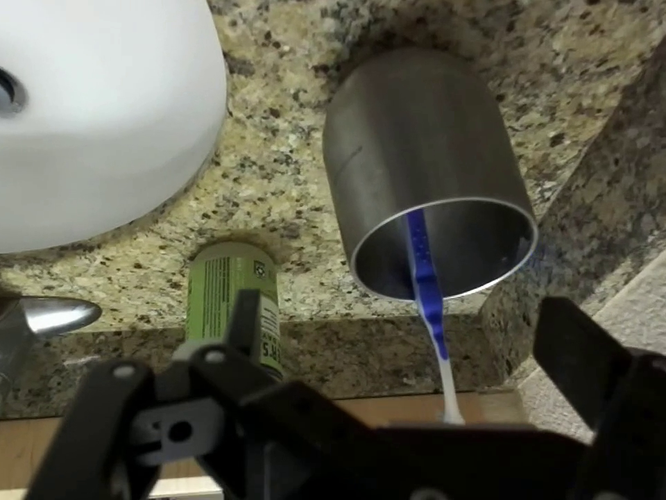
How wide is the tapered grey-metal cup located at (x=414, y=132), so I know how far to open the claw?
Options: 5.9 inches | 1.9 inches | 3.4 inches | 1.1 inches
3.4 inches
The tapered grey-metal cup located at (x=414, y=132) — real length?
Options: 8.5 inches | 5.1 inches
5.1 inches
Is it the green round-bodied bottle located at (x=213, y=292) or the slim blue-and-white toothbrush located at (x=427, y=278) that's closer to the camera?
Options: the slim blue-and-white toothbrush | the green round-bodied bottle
the slim blue-and-white toothbrush
